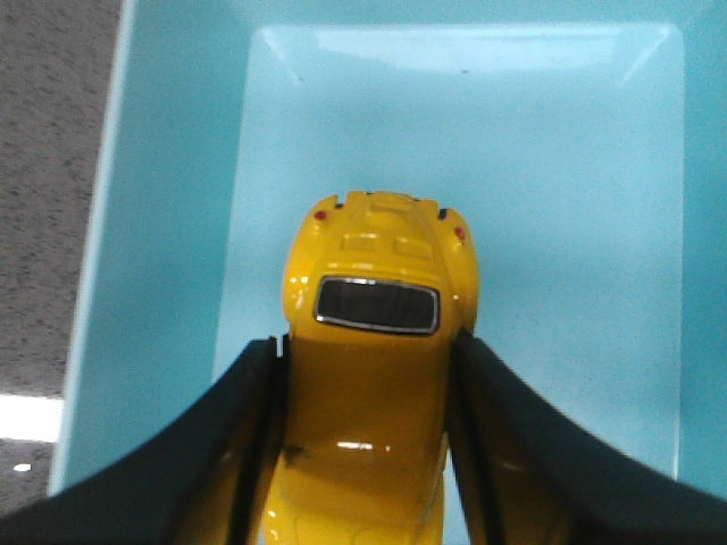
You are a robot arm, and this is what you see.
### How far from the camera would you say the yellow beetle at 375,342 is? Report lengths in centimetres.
~11.2 centimetres

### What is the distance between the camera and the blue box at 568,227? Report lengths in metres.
~0.268 metres

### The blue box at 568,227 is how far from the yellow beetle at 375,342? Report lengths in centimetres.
~18.5 centimetres

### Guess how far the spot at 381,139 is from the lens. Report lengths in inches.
~11.2 inches

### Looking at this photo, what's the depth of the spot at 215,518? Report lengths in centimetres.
~7.6 centimetres

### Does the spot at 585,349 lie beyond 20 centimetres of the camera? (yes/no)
yes

